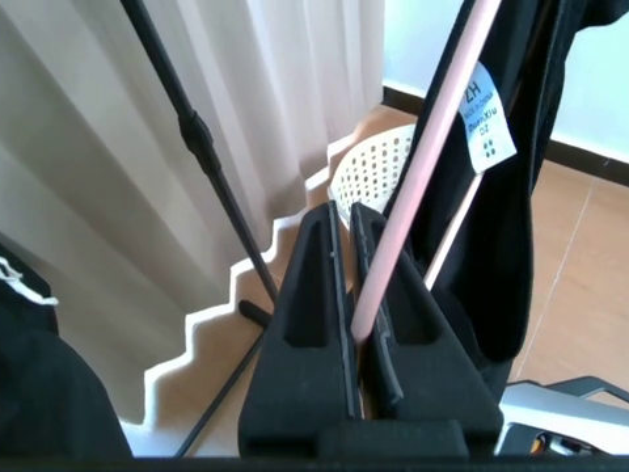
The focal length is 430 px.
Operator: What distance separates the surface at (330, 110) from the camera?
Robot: The depth is 1.191 m.
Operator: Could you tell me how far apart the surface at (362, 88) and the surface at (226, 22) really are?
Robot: Best guess: 0.590 m.
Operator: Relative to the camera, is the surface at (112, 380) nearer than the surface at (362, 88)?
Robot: Yes.
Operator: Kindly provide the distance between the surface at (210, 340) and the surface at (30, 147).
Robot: About 0.793 m.
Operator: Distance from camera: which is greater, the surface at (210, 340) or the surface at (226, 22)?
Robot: The surface at (210, 340) is deeper.
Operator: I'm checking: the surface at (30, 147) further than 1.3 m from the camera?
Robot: No.
